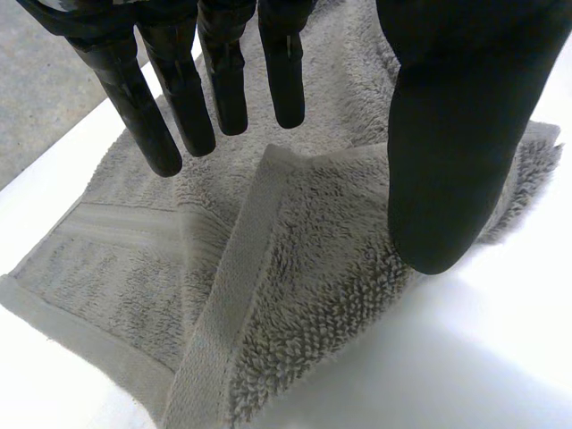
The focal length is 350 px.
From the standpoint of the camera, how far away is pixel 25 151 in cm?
56.2

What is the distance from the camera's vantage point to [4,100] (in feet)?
1.736

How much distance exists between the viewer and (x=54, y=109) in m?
0.573

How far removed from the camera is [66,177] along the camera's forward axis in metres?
0.435

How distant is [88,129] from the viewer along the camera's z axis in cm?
54.2

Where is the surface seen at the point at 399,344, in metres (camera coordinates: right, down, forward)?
(0.054, 0.061, 0.167)

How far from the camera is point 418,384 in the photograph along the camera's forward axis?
0.508 feet

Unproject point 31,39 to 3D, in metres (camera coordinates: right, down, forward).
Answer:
(-0.390, -0.272, 0.532)

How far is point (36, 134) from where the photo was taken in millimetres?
565

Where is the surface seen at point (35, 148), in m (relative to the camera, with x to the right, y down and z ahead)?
(-0.412, -0.113, 0.569)

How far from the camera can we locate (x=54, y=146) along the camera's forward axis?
1.877 ft

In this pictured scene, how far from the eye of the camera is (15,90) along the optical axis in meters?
0.534
